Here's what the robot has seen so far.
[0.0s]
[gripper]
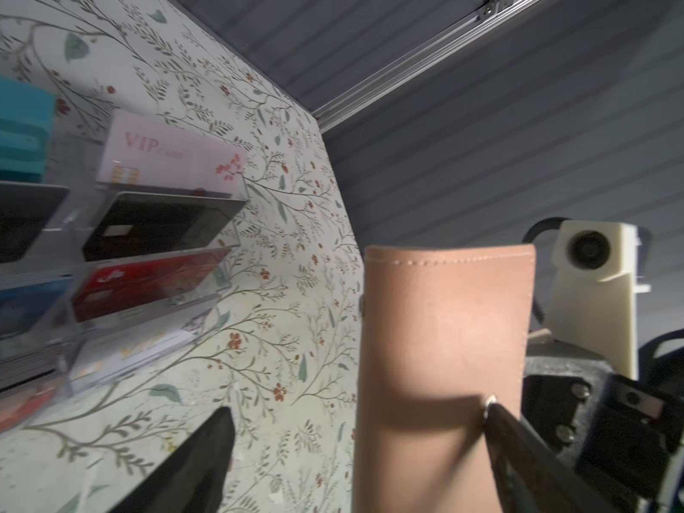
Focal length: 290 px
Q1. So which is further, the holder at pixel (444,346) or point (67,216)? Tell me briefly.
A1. It's point (67,216).

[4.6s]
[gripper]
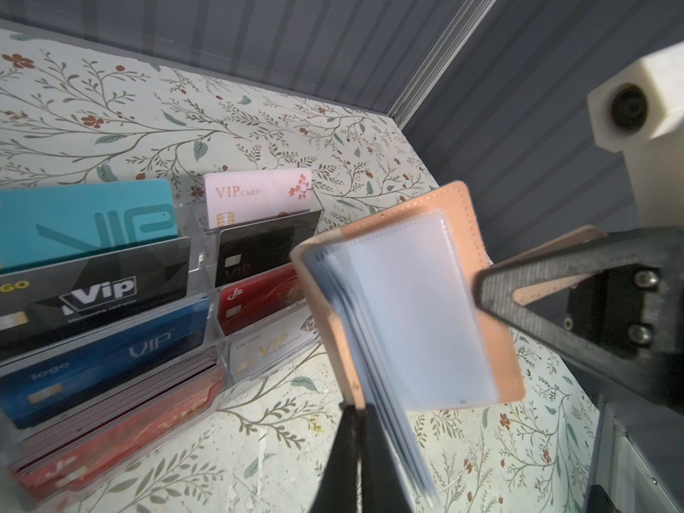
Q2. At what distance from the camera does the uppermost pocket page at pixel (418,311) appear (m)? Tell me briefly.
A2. Depth: 0.126 m.

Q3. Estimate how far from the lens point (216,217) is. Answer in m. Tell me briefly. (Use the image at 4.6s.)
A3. The camera is 0.194 m from point (216,217).

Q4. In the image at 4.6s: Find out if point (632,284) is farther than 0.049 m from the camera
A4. yep

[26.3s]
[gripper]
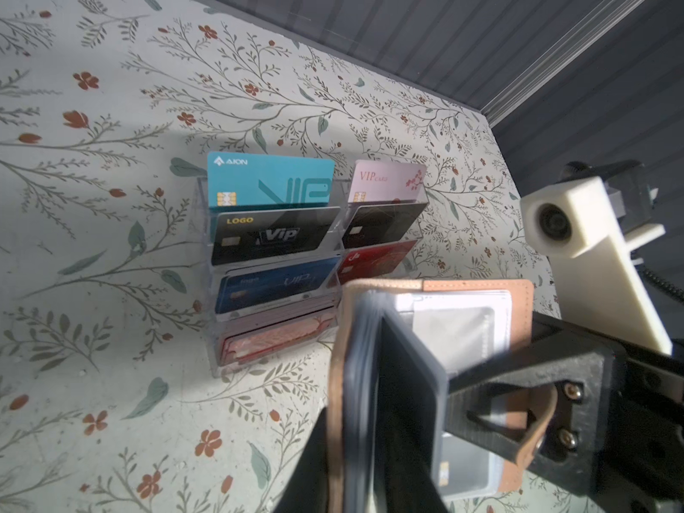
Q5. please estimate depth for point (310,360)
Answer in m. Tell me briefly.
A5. Depth: 0.267 m.

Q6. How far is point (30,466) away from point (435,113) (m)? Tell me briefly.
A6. Straight line: 0.642 m.

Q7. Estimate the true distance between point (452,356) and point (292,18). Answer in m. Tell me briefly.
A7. approx 0.498 m

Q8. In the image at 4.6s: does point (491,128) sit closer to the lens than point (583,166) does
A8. nope

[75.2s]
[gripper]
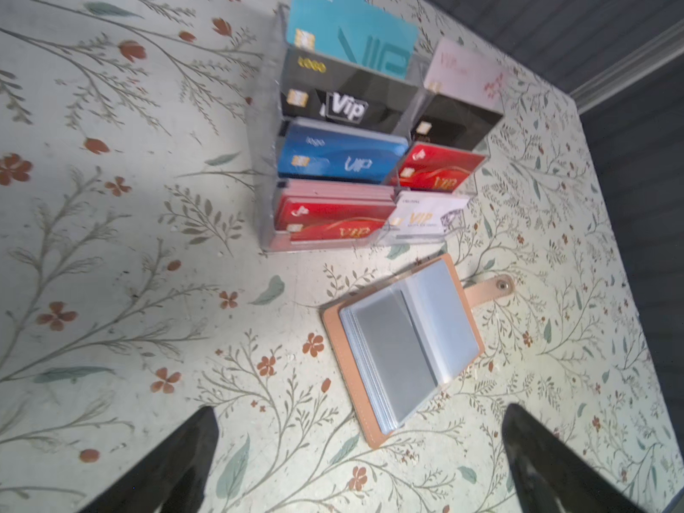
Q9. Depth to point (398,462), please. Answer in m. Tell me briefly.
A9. Somewhere near 0.229 m.

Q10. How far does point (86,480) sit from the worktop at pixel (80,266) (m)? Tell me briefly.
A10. Just about 0.103 m.

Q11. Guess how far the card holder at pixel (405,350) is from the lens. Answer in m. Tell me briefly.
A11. About 0.239 m from the camera.

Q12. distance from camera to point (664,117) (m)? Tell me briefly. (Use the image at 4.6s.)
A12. Depth: 0.112 m.

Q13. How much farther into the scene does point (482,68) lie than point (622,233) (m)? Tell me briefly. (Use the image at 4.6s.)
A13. Looks like 0.473 m.

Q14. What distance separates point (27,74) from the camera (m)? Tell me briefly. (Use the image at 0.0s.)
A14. About 0.211 m from the camera.

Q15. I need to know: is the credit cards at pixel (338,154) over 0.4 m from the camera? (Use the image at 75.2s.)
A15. nope

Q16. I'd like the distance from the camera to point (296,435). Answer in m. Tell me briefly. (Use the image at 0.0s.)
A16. Close to 0.316 m.

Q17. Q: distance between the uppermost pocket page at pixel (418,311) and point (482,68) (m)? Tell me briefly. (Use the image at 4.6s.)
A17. Roughly 0.663 m in a straight line.

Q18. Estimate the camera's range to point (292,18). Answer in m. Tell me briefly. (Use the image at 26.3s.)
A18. It's about 0.435 m away.

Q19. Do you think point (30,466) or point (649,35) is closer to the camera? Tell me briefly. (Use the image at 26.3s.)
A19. Point (30,466) is closer.

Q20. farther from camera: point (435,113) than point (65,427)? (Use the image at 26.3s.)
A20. yep

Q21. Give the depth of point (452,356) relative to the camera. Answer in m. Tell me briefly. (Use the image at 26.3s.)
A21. It's 0.132 m away.

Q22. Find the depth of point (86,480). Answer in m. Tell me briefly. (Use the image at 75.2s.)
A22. Point (86,480) sits about 0.152 m away.

